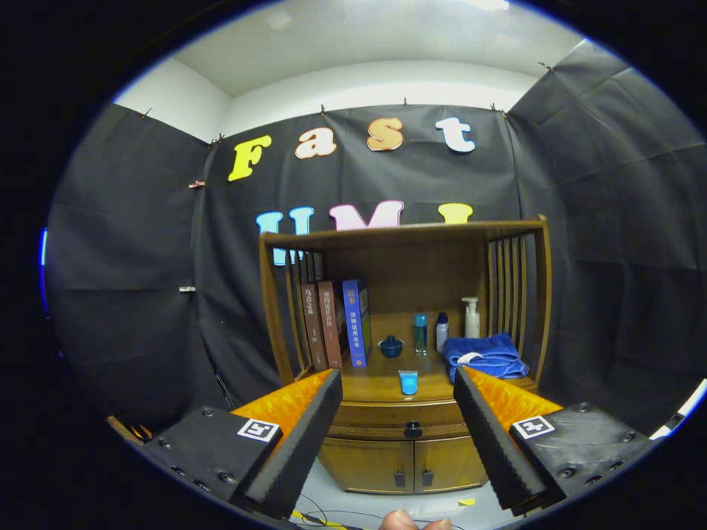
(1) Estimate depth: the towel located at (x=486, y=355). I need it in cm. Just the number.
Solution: 43.9
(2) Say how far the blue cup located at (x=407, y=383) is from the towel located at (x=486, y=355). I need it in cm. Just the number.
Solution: 19.0
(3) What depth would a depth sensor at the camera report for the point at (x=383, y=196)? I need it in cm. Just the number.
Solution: 109.1
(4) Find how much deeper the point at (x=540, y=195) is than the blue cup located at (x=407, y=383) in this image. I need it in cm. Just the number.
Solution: 39.7
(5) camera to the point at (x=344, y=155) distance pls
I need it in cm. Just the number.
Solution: 114.2
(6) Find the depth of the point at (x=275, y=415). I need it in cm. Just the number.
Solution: 8.3
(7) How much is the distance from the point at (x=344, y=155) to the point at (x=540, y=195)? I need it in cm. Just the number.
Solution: 101.0
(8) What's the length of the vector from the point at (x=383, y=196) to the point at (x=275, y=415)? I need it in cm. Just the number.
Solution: 111.4
